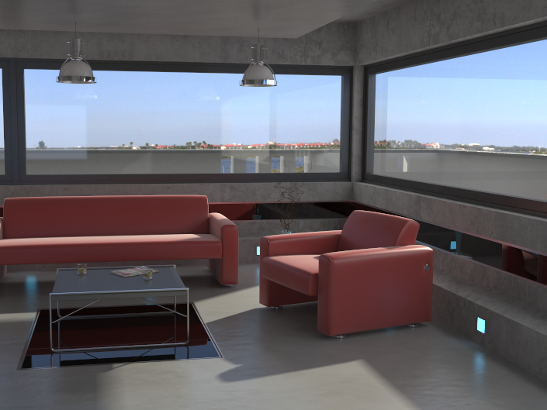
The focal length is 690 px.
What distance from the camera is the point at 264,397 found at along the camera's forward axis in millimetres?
4202

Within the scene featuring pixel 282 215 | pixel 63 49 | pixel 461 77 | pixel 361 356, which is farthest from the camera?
pixel 282 215

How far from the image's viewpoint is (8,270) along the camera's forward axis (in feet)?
25.5

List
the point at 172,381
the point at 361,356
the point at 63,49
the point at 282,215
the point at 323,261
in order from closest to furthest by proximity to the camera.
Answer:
the point at 172,381
the point at 361,356
the point at 323,261
the point at 63,49
the point at 282,215

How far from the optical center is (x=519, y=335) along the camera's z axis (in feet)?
16.0

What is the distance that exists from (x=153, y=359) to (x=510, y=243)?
9.73 ft

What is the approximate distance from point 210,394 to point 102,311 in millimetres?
2229

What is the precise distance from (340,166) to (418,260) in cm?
358

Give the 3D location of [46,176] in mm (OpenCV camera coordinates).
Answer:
(-2739, -346, 8154)

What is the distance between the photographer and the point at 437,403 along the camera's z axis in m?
4.18

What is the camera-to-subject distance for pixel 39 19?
629cm

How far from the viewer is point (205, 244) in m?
6.90

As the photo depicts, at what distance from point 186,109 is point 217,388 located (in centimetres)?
489

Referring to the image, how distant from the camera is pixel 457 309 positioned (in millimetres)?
5691

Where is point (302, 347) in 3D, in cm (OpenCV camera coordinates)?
(22, 107, 519)

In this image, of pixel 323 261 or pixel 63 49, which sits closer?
pixel 323 261

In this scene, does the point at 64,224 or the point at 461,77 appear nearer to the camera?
the point at 461,77

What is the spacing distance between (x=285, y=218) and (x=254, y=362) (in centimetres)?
413

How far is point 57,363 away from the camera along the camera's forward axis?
15.5 feet

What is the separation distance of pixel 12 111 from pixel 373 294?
4.94 metres

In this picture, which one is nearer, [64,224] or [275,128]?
[64,224]

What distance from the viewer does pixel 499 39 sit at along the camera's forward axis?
19.6 feet

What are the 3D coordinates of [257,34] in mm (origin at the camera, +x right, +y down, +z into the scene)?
(-167, -1812, 7304)
